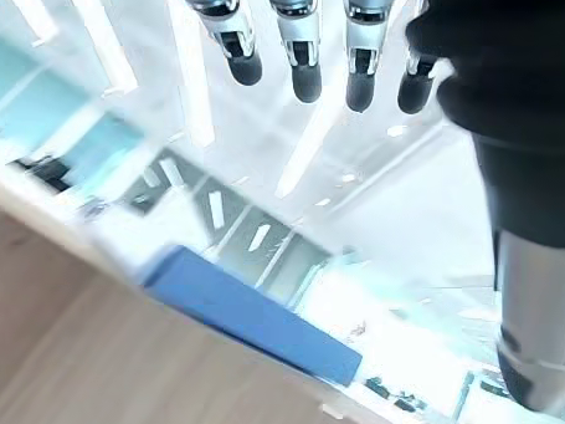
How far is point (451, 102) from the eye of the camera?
0.201 feet

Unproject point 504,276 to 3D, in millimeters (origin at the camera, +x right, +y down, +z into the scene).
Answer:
(45, 13, 74)

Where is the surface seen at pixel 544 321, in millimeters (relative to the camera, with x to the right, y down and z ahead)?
(51, 21, 71)

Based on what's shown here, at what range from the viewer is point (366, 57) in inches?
6.88

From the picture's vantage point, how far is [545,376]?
80mm

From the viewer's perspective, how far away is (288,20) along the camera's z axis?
149 millimetres

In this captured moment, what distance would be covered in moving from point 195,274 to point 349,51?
19.6 cm

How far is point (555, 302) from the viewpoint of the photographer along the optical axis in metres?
0.067

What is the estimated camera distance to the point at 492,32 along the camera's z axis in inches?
1.93

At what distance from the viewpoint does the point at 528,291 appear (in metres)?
0.069

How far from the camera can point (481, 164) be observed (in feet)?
0.217

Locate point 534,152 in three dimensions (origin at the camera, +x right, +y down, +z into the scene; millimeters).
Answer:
(37, -9, 53)

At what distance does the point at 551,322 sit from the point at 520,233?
21 millimetres

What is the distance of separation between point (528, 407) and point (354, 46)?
148 mm

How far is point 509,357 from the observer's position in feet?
0.280
